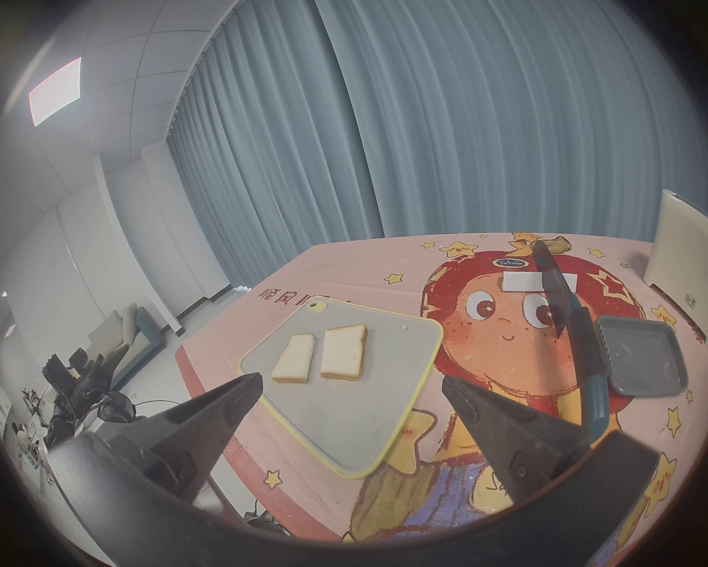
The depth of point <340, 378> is 7.9 inches.
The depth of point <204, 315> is 98.7 inches.
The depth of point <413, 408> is 6.0 inches.
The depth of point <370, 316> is 11.1 inches.
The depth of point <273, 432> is 6.3 inches.
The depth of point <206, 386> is 9.3 inches.
